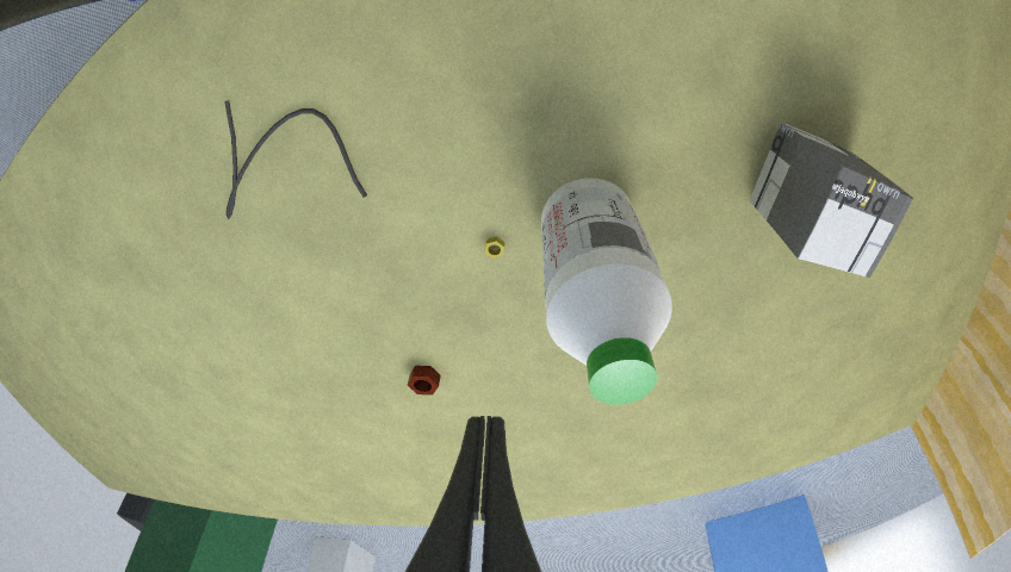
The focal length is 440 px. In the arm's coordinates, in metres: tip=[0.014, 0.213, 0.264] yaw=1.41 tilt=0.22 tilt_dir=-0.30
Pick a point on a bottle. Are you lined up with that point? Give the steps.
Bottle: at (603, 288)
Where the gripper would land: (507, 185)
Offset right in the image: about 0.048 m
Offset up in the image: about -0.002 m
Image right, in the arm's axes = (cos(yaw), sin(yaw)) = (cos(1.41), sin(1.41)) = (0.160, 0.987)
Image up, in the arm's axes = (-sin(yaw), cos(yaw)) = (-0.987, 0.160)
Move = offset right * image right + offset up * image up = 0.048 * (0.160, 0.987) + (-0.002) * (-0.987, 0.160) = (0.010, 0.047) m
Goal = tip + move = (0.014, 0.213) + (0.010, 0.047) = (0.024, 0.260) m
Distance to move = sqrt(0.010^2 + 0.047^2) = 0.048 m
Lined up (within 0.02 m)? 0.048 >= 0.02, so no
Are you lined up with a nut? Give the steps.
Nut: at (490, 250)
Where the gripper would land: (507, 185)
Offset right in the image: about -0.012 m
Offset up in the image: about -0.050 m
Image right, in the arm's axes = (cos(yaw), sin(yaw)) = (cos(1.41), sin(1.41)) = (0.160, 0.987)
Image up, in the arm's axes = (-sin(yaw), cos(yaw)) = (-0.987, 0.160)
Move = offset right * image right + offset up * image up = -0.012 * (0.160, 0.987) + (-0.050) * (-0.987, 0.160) = (0.047, -0.020) m
Goal = tip + move = (0.014, 0.213) + (0.047, -0.020) = (0.061, 0.193) m
Distance to move = sqrt(0.047^2 + (-0.020)^2) = 0.051 m
Lined up (within 0.02 m)? 0.051 >= 0.02, so no
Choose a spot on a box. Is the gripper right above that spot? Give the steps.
Box: at (827, 201)
Where the gripper would land: (507, 185)
Offset right in the image: about 0.180 m
Offset up in the image: about 0.032 m, ignoring height (the point only appears below the landing spot because of the viewpoint)
Image right, in the arm's axes = (cos(yaw), sin(yaw)) = (cos(1.41), sin(1.41)) = (0.160, 0.987)
Image up, in the arm's axes = (-sin(yaw), cos(yaw)) = (-0.987, 0.160)
Move = offset right * image right + offset up * image up = 0.180 * (0.160, 0.987) + 0.032 * (-0.987, 0.160) = (-0.003, 0.183) m
Goal = tip + move = (0.014, 0.213) + (-0.003, 0.183) = (0.011, 0.396) m
Distance to move = sqrt((-0.003)^2 + 0.183^2) = 0.183 m
Lined up (within 0.02 m)? 0.183 >= 0.02, so no
